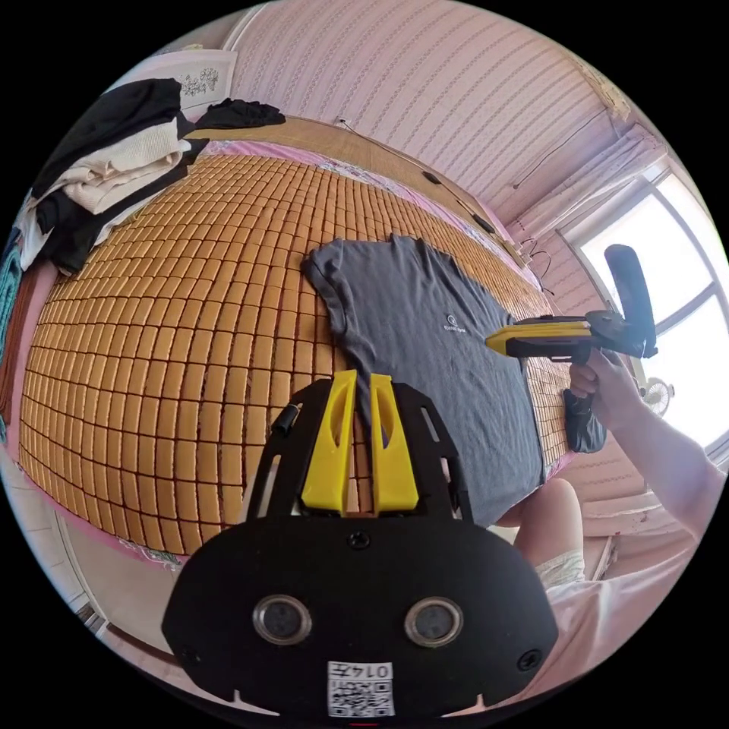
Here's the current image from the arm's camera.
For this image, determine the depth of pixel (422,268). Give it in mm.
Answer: 541 mm
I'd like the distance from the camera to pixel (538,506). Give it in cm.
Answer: 47.5 cm
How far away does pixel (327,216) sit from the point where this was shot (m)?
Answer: 0.460 m
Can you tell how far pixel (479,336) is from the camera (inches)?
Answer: 21.1 in
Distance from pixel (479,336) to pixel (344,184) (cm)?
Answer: 68.6 cm
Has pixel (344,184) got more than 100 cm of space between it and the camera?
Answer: no
